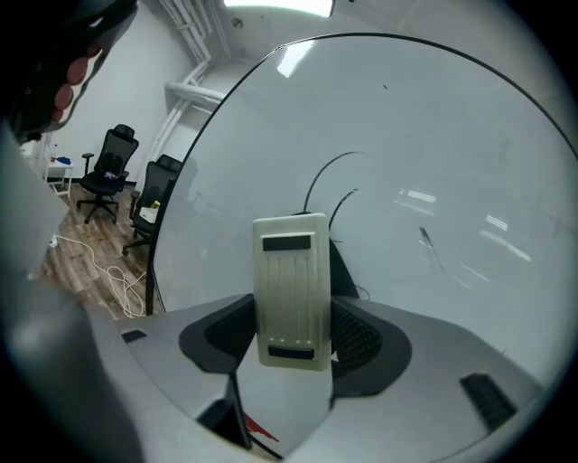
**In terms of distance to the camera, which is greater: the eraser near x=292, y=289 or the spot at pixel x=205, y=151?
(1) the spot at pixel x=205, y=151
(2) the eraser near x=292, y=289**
(1)

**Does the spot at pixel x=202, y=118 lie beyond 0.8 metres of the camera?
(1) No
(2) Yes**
(2)

